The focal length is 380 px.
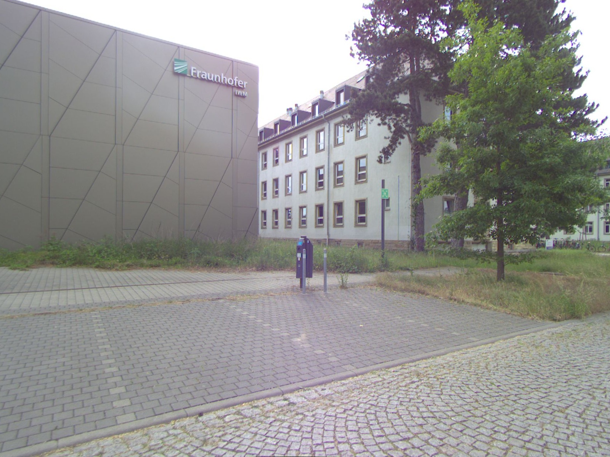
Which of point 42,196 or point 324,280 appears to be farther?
point 42,196

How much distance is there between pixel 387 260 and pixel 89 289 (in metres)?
11.0

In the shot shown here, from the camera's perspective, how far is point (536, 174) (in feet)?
33.7

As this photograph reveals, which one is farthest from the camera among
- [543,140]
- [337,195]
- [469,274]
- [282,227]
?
[282,227]

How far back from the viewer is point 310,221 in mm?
36977

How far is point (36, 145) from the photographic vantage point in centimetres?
1486

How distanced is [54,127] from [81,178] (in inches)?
85.5

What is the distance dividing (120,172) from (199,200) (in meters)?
3.71

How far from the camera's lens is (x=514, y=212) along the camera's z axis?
31.7ft

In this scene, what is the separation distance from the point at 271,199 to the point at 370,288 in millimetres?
34581

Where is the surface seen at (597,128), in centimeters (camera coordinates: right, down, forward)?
(755, -247, 991)

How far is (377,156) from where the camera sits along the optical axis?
25581mm

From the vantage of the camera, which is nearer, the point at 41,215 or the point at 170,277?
the point at 170,277

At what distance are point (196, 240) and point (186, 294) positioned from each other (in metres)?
7.17

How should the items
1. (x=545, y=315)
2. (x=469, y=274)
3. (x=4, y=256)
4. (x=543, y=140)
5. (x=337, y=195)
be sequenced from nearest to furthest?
(x=545, y=315)
(x=543, y=140)
(x=469, y=274)
(x=4, y=256)
(x=337, y=195)

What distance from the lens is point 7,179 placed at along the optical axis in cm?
1436

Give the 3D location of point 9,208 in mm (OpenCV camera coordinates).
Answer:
(-11537, -760, 14385)

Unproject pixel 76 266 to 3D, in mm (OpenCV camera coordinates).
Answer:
(-7600, 1228, 12282)

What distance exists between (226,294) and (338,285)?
3.20 meters

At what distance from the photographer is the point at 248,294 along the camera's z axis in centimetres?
882

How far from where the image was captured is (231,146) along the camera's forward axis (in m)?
19.4

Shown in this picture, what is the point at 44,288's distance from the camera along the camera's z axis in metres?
8.75
